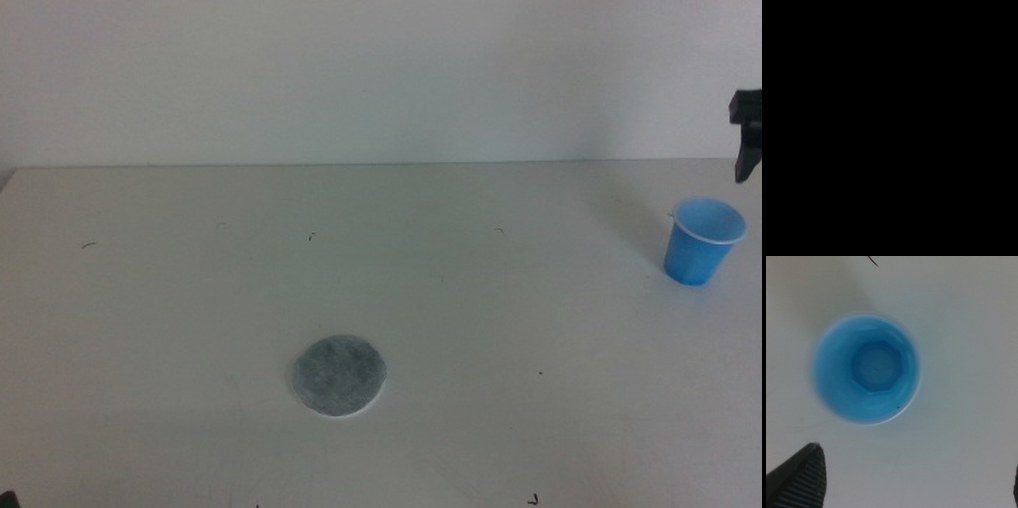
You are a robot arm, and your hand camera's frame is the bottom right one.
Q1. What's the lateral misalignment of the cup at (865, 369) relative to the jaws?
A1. left 3.9 cm

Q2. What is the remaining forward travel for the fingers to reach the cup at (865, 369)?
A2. around 16.2 cm

